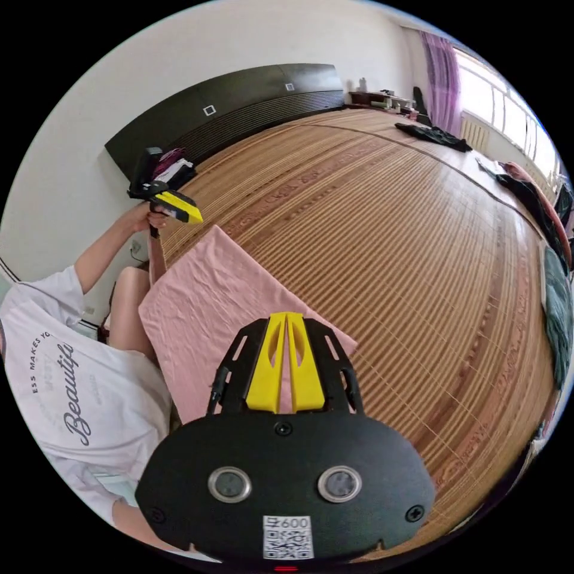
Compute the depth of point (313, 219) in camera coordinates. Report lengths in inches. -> It's 17.7 inches away.
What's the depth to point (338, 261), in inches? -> Roughly 14.8 inches from the viewpoint.
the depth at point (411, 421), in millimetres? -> Roughly 194 millimetres.
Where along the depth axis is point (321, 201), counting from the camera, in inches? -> Roughly 18.7 inches.
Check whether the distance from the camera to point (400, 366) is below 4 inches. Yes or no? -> No
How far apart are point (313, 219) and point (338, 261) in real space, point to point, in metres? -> Best guess: 0.160 metres.
